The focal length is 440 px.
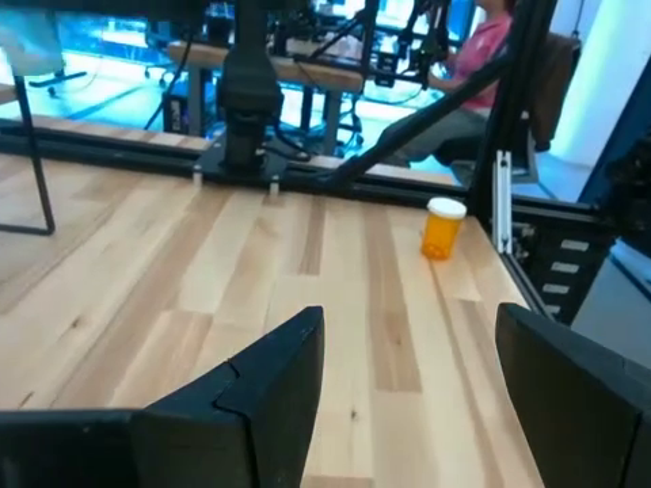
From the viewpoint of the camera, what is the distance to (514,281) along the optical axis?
1.673 ft

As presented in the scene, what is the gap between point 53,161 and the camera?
0.648 m

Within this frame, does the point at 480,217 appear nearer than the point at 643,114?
Yes

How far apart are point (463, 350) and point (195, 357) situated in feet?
0.752

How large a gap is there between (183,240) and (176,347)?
171 millimetres

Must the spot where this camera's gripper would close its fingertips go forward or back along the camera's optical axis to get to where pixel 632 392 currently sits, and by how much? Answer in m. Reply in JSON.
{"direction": "back", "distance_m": 0.050}

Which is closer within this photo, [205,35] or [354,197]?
[354,197]

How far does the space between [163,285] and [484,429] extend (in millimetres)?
309

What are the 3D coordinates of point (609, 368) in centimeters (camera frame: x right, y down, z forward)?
(4.6, 2.0, 6.6)

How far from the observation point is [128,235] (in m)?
0.500

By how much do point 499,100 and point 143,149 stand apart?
527 millimetres

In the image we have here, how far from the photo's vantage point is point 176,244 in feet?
1.624

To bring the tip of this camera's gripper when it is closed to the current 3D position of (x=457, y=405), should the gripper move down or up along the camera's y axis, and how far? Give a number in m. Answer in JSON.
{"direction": "down", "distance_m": 0.107}

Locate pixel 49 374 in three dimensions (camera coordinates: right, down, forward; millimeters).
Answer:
(-191, 91, 324)

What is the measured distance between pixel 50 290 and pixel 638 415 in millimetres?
447

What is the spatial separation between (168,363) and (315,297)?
0.149 m

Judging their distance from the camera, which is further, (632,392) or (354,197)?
(354,197)

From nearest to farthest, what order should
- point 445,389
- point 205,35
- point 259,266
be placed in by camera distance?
point 445,389, point 259,266, point 205,35

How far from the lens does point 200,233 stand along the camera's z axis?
51.9 centimetres

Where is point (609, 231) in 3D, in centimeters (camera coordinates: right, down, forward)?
(45.7, -2.1, 66.3)

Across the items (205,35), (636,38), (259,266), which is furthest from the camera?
(636,38)

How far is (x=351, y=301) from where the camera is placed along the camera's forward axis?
43.9 cm

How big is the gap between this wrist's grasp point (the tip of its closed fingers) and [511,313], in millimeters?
25

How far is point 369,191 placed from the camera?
658 millimetres

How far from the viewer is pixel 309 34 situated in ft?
6.579

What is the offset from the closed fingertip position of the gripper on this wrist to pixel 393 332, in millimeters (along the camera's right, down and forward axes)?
(43, 62, 296)

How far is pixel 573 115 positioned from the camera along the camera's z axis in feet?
11.837
